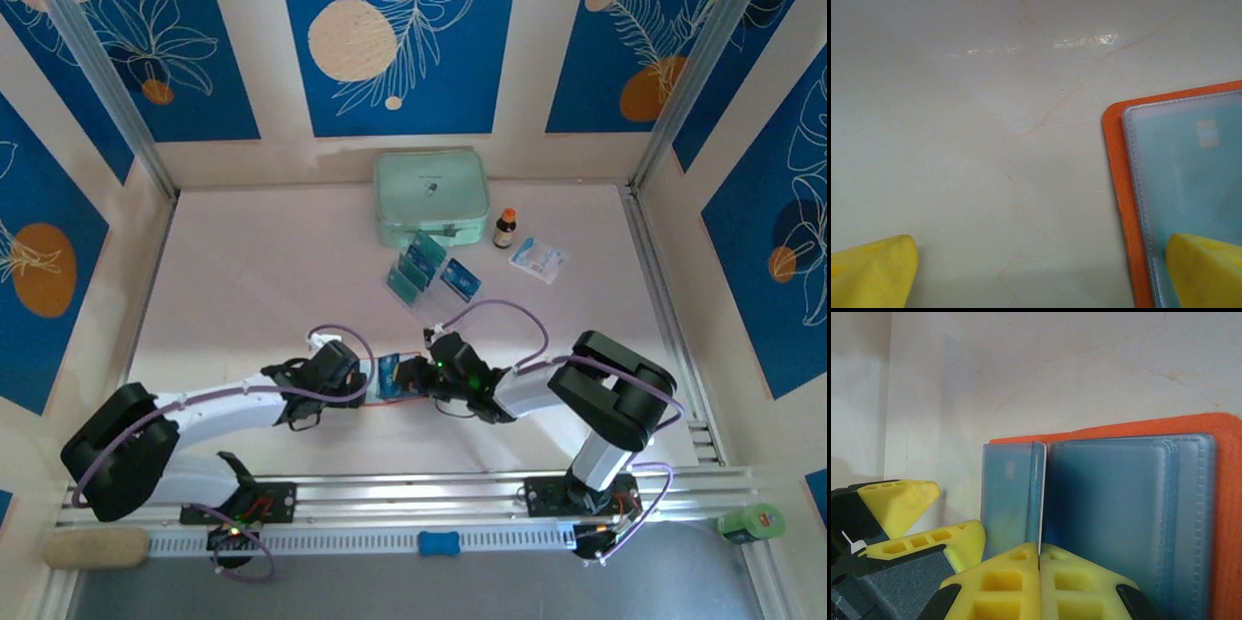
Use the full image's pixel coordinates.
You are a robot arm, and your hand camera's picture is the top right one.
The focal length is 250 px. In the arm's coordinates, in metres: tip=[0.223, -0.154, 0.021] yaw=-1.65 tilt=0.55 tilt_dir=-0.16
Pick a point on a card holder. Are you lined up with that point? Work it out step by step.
Card holder: at (1118, 193)
Where the gripper would land: (1039, 242)
Gap right in the picture ≈ 0.033 m
Gap up in the picture ≈ 0.020 m
Picture right, in the arm's axes = (cos(yaw), sin(yaw)) = (cos(-1.65), sin(-1.65)) = (-0.079, -0.997)
Picture up, in the arm's axes = (-sin(yaw), cos(yaw)) = (0.997, -0.079)
Move = gap right × picture right + gap up × picture up = 0.033 × (-0.079, -0.997) + 0.020 × (0.997, -0.079) = (0.017, -0.034) m
Goal = tip + move = (0.223, -0.154) + (0.017, -0.034) = (0.240, -0.188) m
Distance to move = √(0.017² + (-0.034)²) = 0.038 m
Lined up (within 0.02 m)? 0.038 ≥ 0.02, so no
